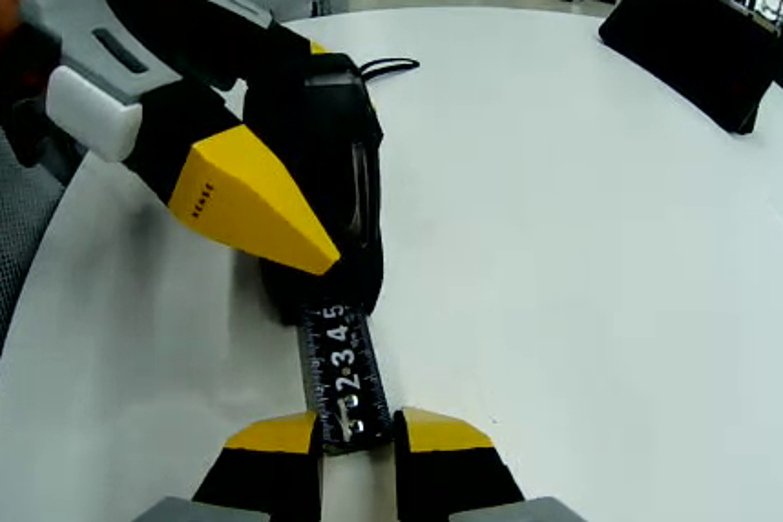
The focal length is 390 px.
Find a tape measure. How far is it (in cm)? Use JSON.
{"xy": [342, 376], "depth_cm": 12.1}
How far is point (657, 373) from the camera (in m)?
0.12
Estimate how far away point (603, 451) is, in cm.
10.2
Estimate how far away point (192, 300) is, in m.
0.17
